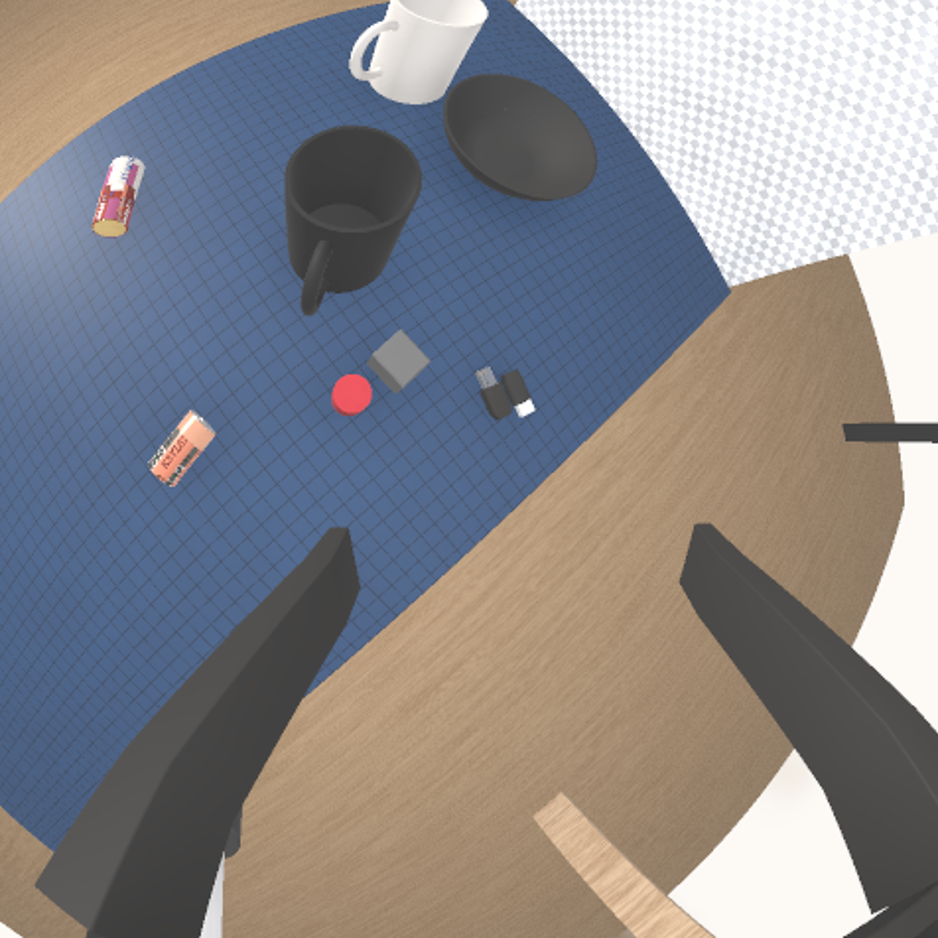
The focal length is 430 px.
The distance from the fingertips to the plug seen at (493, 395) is 0.24m.
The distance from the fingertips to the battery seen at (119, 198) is 0.38m.
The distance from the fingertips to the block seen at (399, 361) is 0.21m.
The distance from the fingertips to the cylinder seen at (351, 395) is 0.21m.
